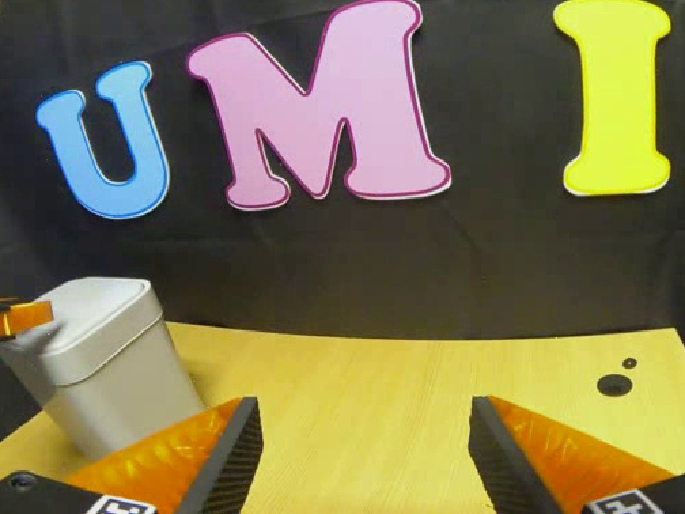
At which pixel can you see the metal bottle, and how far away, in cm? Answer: Not in the image
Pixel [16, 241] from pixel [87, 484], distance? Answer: Around 94.2 cm
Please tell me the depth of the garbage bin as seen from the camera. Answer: Around 47.1 cm
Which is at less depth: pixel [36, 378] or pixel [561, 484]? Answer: Pixel [561, 484]
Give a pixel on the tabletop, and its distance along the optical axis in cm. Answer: [394, 438], 52.3 cm
